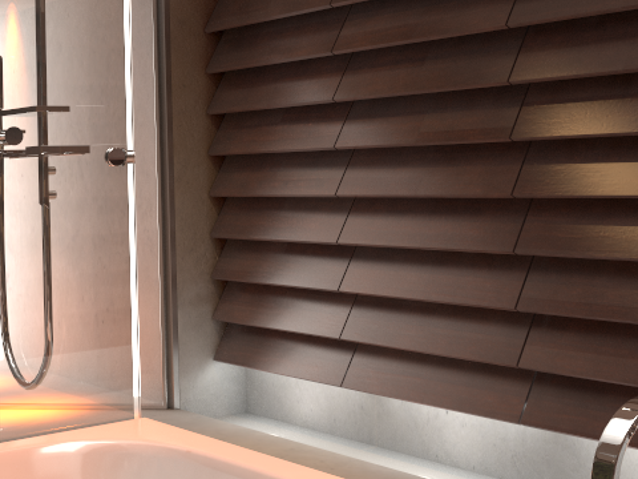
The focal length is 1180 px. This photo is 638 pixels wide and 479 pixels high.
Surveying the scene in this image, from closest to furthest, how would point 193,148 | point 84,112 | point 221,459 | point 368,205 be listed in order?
point 221,459 → point 84,112 → point 368,205 → point 193,148

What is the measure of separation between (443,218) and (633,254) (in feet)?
3.01

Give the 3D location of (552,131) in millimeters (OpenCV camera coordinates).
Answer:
(751, -348, 3744)

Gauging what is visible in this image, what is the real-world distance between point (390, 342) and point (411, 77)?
1.00 metres

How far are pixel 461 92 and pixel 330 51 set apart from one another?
0.69 meters

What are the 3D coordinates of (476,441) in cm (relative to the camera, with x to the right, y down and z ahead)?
(58, 74, 438)

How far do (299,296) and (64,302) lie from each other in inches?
94.8

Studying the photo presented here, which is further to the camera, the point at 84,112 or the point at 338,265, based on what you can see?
the point at 338,265

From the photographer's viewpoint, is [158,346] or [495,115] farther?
[158,346]

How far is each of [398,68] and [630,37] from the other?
1114 millimetres

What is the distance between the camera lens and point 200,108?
5.46 metres

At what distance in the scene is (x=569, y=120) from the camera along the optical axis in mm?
3705

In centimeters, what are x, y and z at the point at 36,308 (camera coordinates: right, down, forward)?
(-62, 15, 268)

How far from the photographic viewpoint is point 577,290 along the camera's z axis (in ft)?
12.3

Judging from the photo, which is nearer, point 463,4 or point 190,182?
point 463,4

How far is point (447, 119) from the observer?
420 centimetres

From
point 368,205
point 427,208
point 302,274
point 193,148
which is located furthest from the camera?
point 193,148

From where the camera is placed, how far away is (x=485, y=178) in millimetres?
4040

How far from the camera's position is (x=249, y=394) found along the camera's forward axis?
5.64 meters

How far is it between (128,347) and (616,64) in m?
1.70

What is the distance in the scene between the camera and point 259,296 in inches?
209

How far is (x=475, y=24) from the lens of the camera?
157 inches

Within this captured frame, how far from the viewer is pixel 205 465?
243 centimetres
